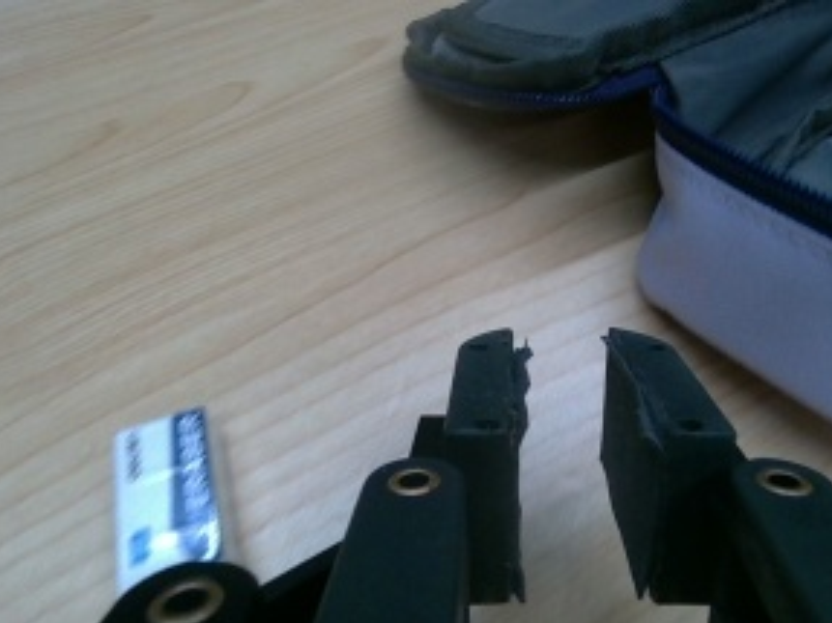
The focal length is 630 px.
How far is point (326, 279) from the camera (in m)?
0.159
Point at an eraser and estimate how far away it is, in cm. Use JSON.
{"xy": [166, 482], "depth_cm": 11.6}
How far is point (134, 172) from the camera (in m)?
0.183
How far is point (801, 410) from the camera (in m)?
0.139
